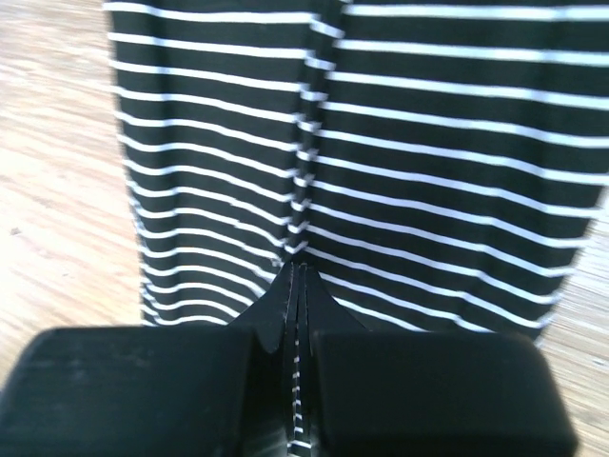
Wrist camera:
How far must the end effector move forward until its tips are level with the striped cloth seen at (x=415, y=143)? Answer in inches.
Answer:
0.7 inches
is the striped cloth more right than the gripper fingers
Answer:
yes
